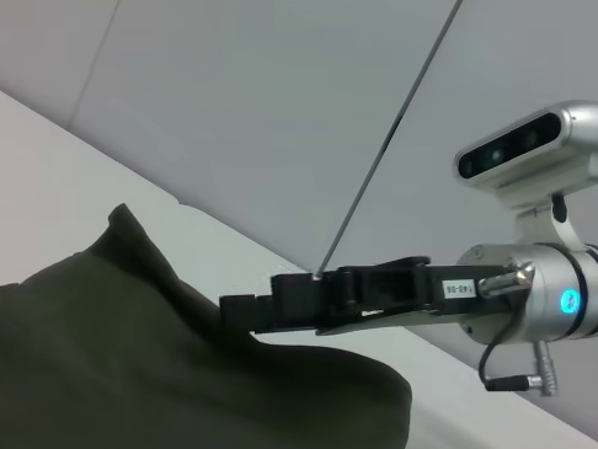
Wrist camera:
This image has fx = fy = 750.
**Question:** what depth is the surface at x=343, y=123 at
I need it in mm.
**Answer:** 822 millimetres, roughly.

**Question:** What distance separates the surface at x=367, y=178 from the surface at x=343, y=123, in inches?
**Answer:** Just about 2.6 inches.

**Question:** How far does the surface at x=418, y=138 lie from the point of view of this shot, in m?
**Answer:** Close to 0.799 metres.

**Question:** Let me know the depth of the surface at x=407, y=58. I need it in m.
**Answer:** About 0.797 metres.

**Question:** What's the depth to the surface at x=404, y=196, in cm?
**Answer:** About 80.8 centimetres from the camera.

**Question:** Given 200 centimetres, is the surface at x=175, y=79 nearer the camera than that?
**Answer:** Yes.

